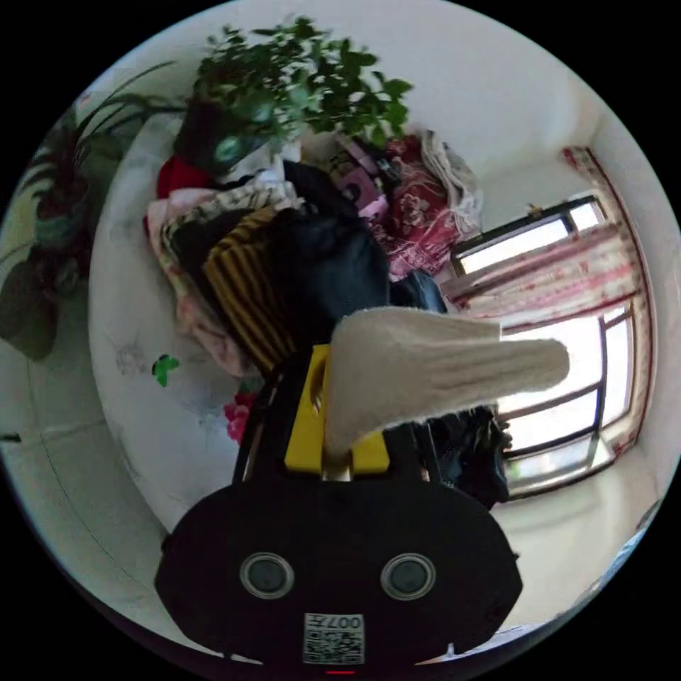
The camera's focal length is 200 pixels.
Input: quick check: the spot at (220,310) or the spot at (245,245) closer to cam?
Output: spot at (245,245)
Input: quick check: the spot at (266,213) or the spot at (355,225) closer to cam?
Output: spot at (266,213)
Input: Quick one: depth of the spot at (254,263), in mm? Digits only.
Output: 221
Input: Estimate the camera's range to the spot at (265,287). Report lengths in mm. Digits only.
Output: 239
Input: So how far away from us is the spot at (264,290) in this picture, in mm? Digits only.
Output: 240
